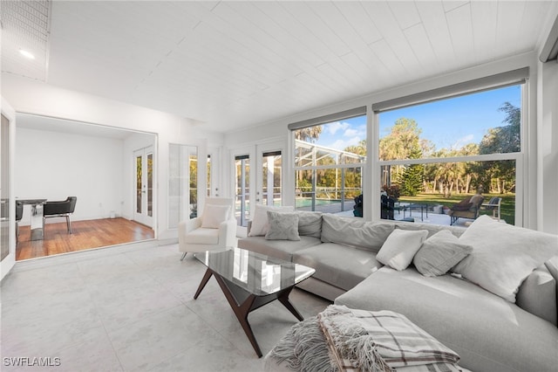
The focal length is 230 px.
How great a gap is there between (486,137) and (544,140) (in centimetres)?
50

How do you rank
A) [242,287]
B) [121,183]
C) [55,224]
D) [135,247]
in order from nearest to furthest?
[242,287] → [135,247] → [55,224] → [121,183]

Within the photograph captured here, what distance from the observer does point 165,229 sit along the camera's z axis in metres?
4.43

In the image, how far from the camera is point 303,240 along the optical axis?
9.78 feet

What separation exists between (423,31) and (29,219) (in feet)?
27.9

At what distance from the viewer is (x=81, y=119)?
3.48 metres

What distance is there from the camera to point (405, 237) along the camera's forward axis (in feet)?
7.01

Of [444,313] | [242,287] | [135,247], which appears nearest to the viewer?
[444,313]

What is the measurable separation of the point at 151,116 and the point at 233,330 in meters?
3.99

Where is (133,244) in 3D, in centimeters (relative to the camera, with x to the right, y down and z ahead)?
(-257, 104, 409)

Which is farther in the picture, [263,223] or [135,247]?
[135,247]

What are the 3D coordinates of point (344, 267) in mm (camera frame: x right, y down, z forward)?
(609, 754, 2135)

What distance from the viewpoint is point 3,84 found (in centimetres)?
287

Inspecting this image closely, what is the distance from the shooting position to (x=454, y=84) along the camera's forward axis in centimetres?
257

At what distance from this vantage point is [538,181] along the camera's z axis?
2119 millimetres

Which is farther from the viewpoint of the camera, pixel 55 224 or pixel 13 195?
pixel 55 224

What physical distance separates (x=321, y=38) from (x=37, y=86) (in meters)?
3.78

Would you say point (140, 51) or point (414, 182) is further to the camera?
point (414, 182)

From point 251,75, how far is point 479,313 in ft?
9.31

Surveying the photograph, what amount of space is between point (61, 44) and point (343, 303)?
10.6 feet

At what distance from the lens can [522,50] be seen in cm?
215

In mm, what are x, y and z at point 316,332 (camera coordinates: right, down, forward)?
(170, 654, 1033)

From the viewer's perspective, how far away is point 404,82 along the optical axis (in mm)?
2844
